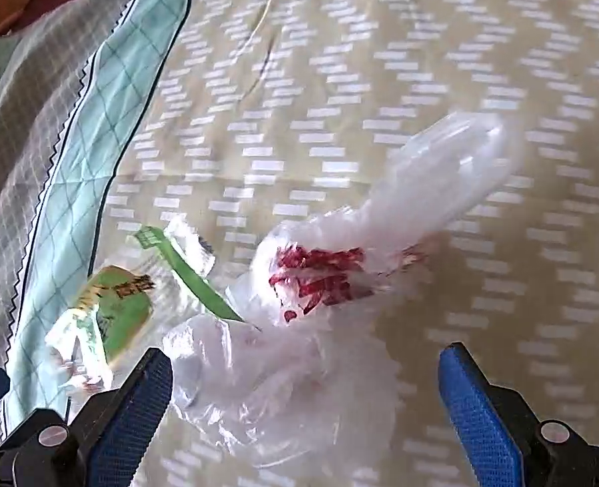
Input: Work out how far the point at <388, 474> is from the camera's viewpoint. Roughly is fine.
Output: 5 inches
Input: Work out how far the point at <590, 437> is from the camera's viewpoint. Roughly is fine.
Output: 4 inches
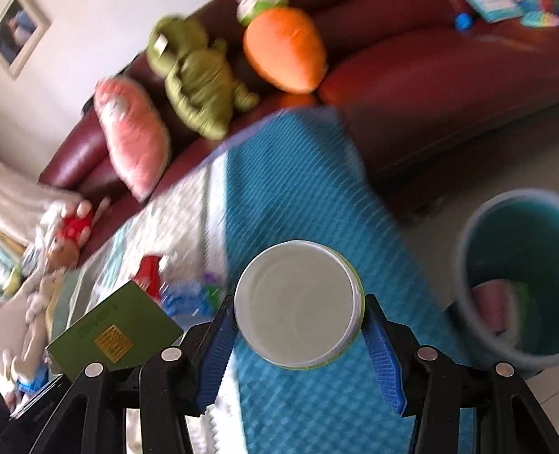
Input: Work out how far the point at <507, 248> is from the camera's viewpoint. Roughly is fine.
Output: 13 inches
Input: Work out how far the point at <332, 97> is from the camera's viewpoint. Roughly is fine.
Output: 27 inches
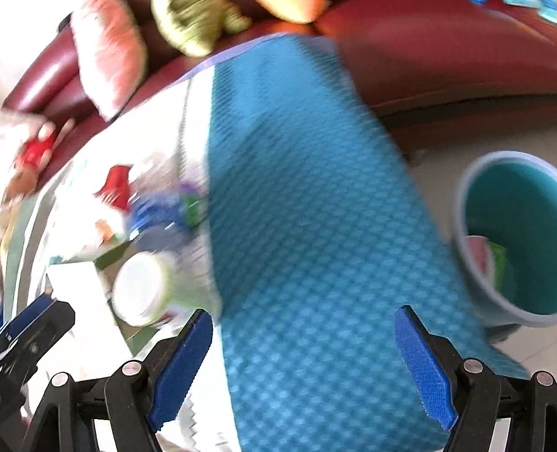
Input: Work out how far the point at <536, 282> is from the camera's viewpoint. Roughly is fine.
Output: 13 inches
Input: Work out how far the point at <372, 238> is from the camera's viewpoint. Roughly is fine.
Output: 9 inches
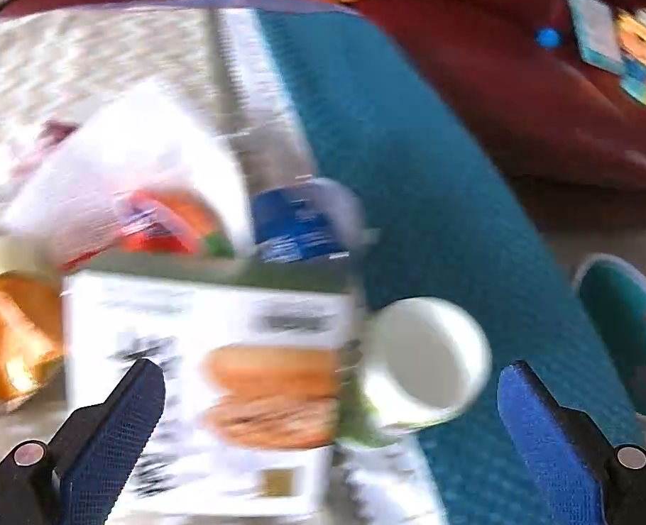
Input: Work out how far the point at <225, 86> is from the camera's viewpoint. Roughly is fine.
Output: 15 inches
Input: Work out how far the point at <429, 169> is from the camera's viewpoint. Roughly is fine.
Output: 15 inches
